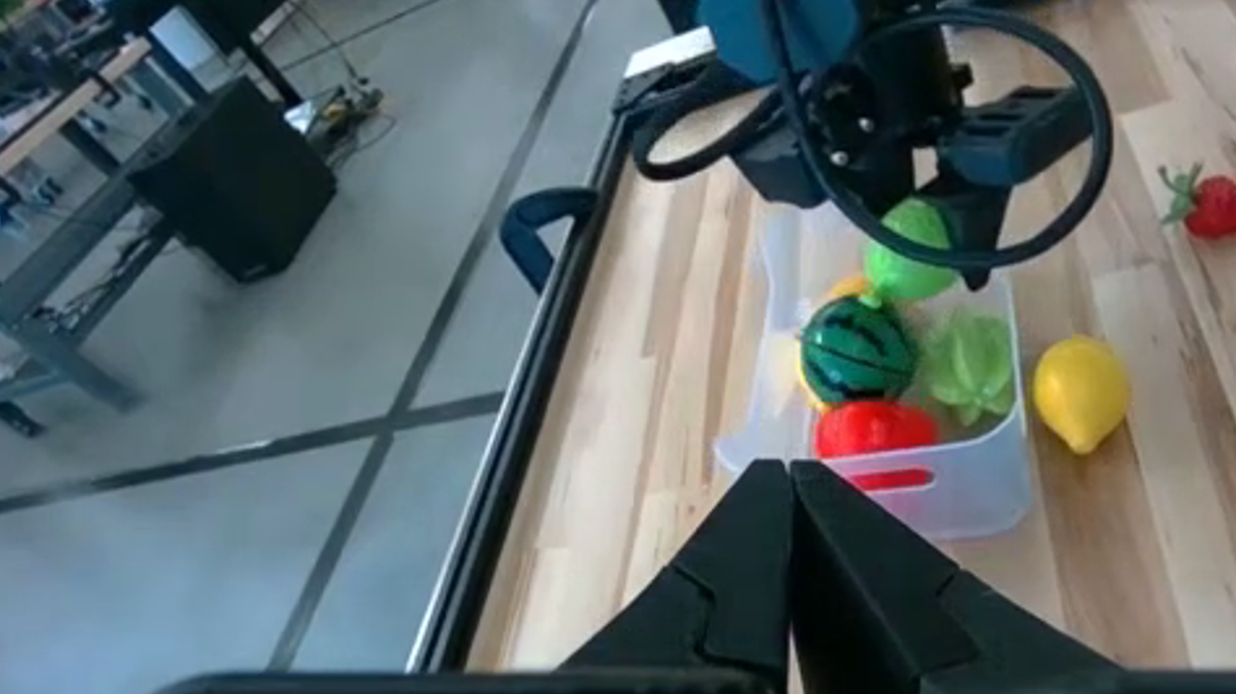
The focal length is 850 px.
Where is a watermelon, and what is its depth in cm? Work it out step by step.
Location: (853, 340)
Edges: (803, 354), (911, 343)
Apparent span = sqrt((911 - 803)**2 + (354 - 343)**2) = 109 px
Physical span ~ 5.5 cm
Depth = focal length * physical span / apparent span = 850 * 5.5 / 109 = 42.9 cm
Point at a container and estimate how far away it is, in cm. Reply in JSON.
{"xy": [958, 483], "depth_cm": 36.6}
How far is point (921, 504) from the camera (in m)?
0.38
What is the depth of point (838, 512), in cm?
8.7
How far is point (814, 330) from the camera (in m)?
0.43
